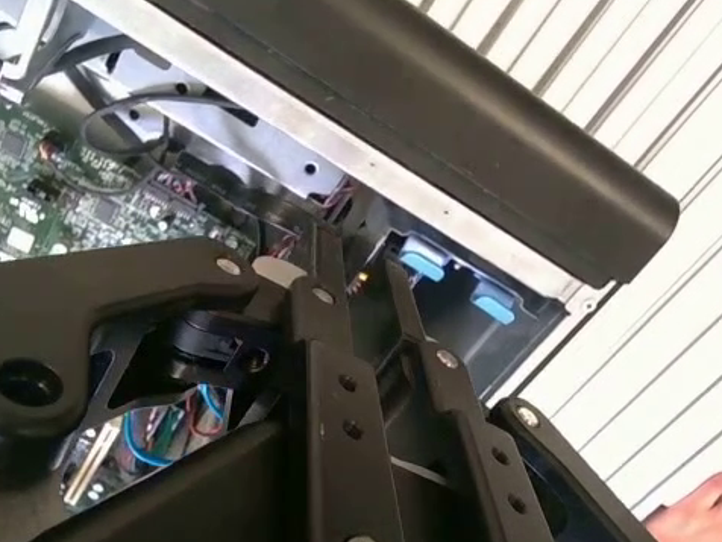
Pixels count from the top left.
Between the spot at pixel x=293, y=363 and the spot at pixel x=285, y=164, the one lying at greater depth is the spot at pixel x=285, y=164.
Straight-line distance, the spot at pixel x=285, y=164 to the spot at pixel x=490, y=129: 10 cm.
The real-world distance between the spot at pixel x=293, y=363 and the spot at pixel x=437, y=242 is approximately 12 cm.
